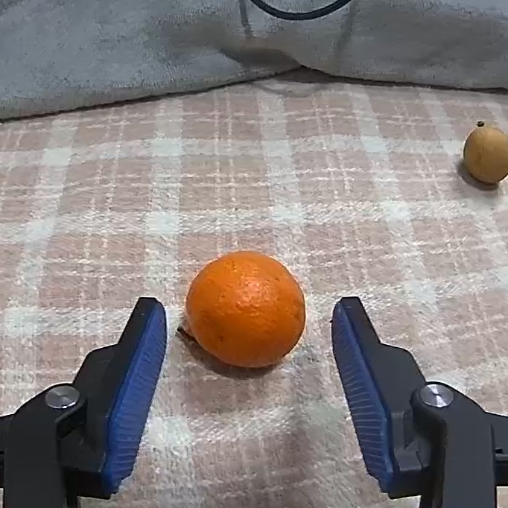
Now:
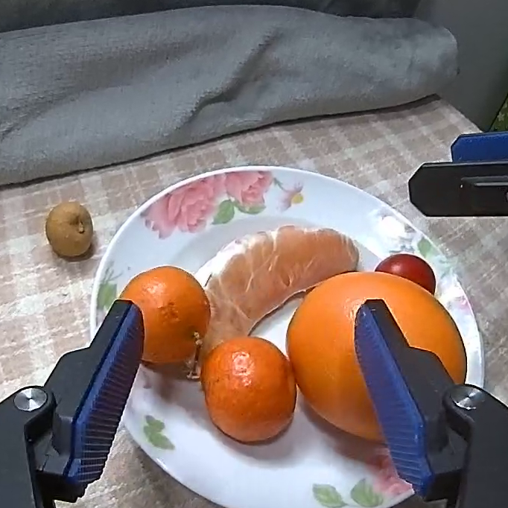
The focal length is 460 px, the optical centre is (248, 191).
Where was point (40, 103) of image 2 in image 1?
out of view
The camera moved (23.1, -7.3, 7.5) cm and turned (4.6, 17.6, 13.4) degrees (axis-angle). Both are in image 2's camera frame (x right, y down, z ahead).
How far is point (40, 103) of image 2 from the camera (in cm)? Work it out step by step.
Same point in image 1: out of view, so can't triangulate
Depth ≈ 24.2 cm
